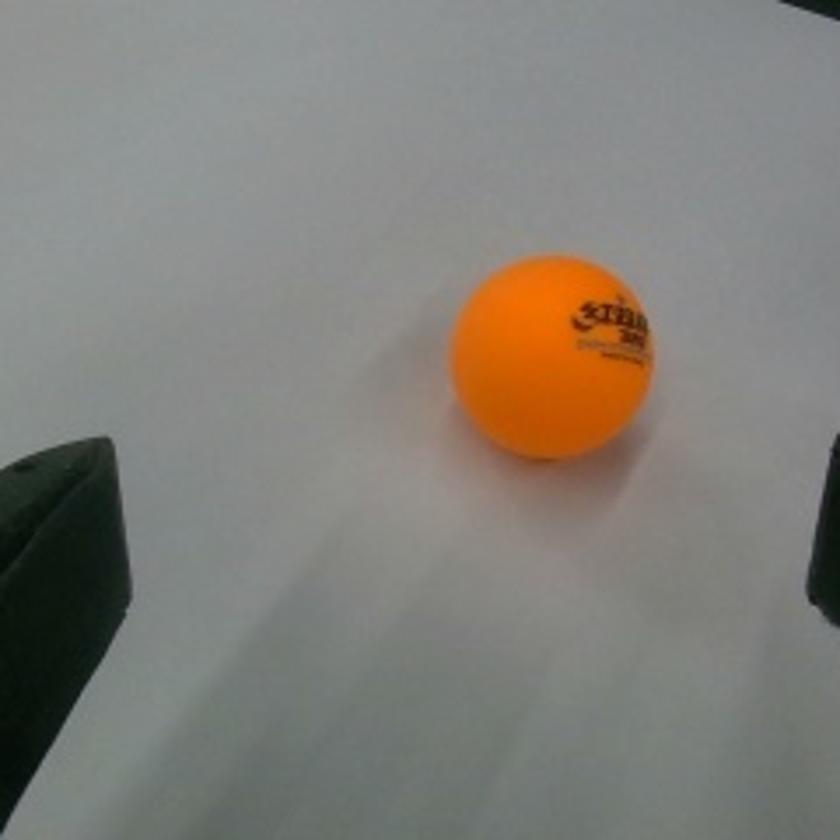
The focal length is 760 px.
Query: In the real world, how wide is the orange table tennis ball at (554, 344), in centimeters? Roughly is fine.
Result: My estimate is 4 cm.
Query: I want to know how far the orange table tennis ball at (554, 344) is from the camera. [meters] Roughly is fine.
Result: Close to 0.13 m.
